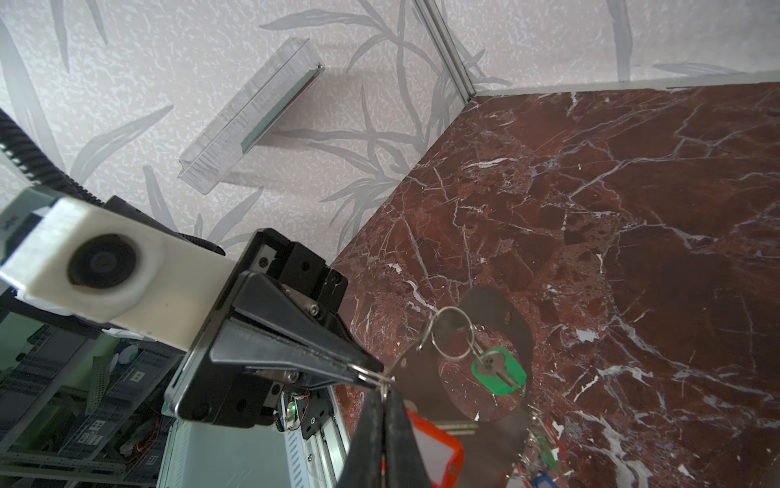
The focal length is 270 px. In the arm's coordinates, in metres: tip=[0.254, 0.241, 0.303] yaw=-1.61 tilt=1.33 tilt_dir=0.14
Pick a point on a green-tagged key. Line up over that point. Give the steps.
Green-tagged key: pixel (497, 368)
Spot straight below the gripper: below the picture
Error right in the picture: about -0.026 m
Error up in the picture: about 0.117 m
Picture right, in the arm's axes = (cos(yaw), sin(yaw)) = (cos(-1.61), sin(-1.61)) = (-0.039, -0.999)
Picture up, in the arm's axes = (-sin(yaw), cos(yaw)) = (0.999, -0.039)
Move = error right * picture right + error up * picture up = -0.026 * (-0.039, -0.999) + 0.117 * (0.999, -0.039) = (0.118, 0.021) m
Goal = tip + move = (0.254, 0.241) + (0.118, 0.021) = (0.372, 0.262) m
Length of the move = sqrt(0.118^2 + 0.021^2) = 0.120 m
Lined up before moving (within 0.02 m)? 0.120 >= 0.02, so no
